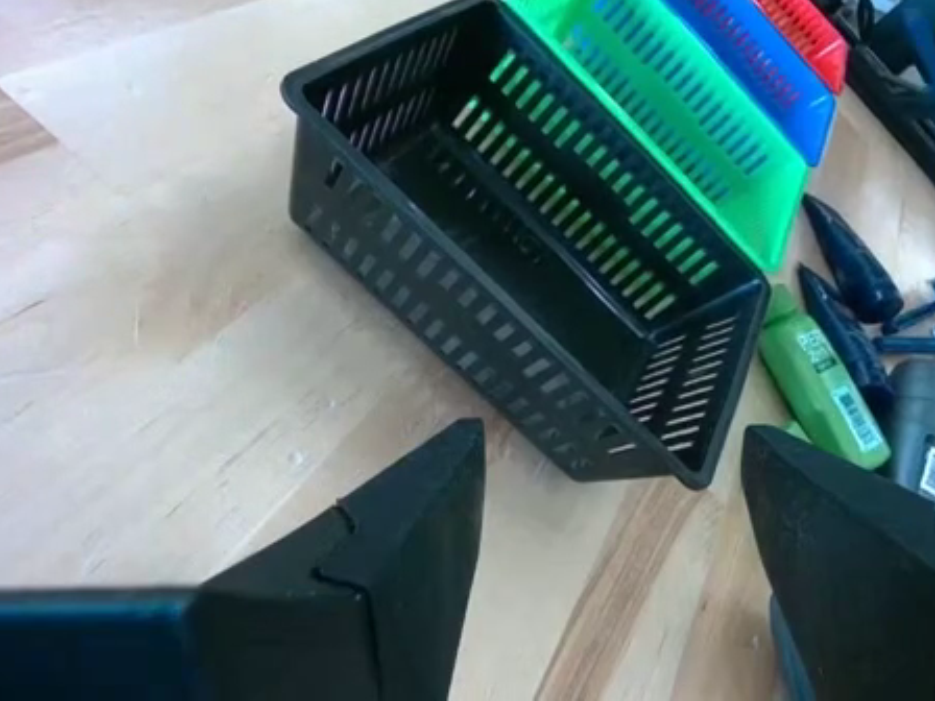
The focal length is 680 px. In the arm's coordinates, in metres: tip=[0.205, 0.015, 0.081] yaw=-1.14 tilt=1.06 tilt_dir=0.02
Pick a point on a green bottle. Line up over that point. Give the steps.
Green bottle: at (802, 359)
Going straight down, the gripper lands at: (364, 579)
Offset right in the image ~ 0.184 m
Offset up in the image ~ 0.119 m
Image right, in the arm's axes = (cos(yaw), sin(yaw)) = (cos(-1.14), sin(-1.14)) = (0.418, -0.909)
Image up, in the arm's axes = (-sin(yaw), cos(yaw)) = (0.909, 0.418)
Move = offset right * image right + offset up * image up = 0.184 * (0.418, -0.909) + 0.119 * (0.909, 0.418) = (0.185, -0.118) m
New position = tip + move = (0.205, 0.015) + (0.185, -0.118) = (0.390, -0.103) m
Distance to move = sqrt(0.185**2 + (-0.118)**2) = 0.219 m
Already lined up (within 0.02 m)? 0.219 >= 0.02, so no
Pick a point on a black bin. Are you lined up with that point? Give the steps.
Black bin: at (491, 203)
Going straight down, the gripper lands at: (364, 579)
Offset right in the image ~ 0.029 m
Offset up in the image ~ 0.155 m
Image right, in the arm's axes = (cos(yaw), sin(yaw)) = (cos(-1.14), sin(-1.14)) = (0.418, -0.909)
Image up, in the arm's axes = (-sin(yaw), cos(yaw)) = (0.909, 0.418)
Move = offset right * image right + offset up * image up = 0.029 * (0.418, -0.909) + 0.155 * (0.909, 0.418) = (0.153, 0.038) m
New position = tip + move = (0.205, 0.015) + (0.153, 0.038) = (0.358, 0.053) m
Distance to move = sqrt(0.153**2 + 0.038**2) = 0.158 m
Lined up (within 0.02 m)? 0.158 >= 0.02, so no
